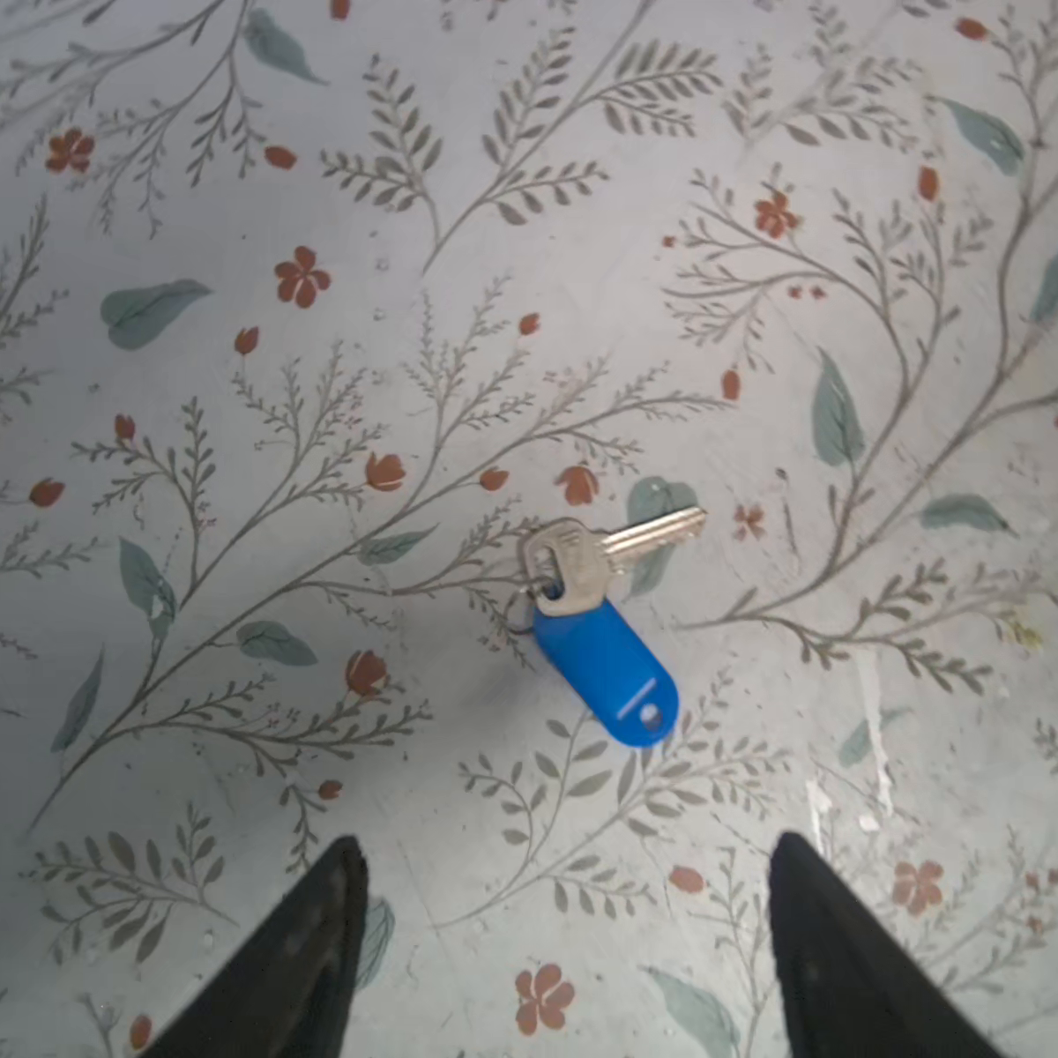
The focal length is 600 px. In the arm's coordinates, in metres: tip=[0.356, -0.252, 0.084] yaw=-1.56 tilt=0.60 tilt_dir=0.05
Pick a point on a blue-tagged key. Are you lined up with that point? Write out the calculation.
Blue-tagged key: at (602, 631)
Going straight down, the gripper lands at: (565, 765)
Error right in the picture ≈ 0.010 m
Error up in the picture ≈ 0.034 m
Picture right, in the arm's axes = (cos(yaw), sin(yaw)) = (cos(-1.56), sin(-1.56)) = (0.011, -1.000)
Picture up, in the arm's axes = (-sin(yaw), cos(yaw)) = (1.000, 0.011)
Move = error right · picture right + error up · picture up = 0.010 · (0.011, -1.000) + 0.034 · (1.000, 0.011) = (0.034, -0.010) m
Goal = tip + move = (0.356, -0.252) + (0.034, -0.010) = (0.390, -0.262) m
Length of the move = √(0.034² + (-0.010)²) = 0.035 m
Lined up (within 0.02 m)? 0.035 ≥ 0.02, so no
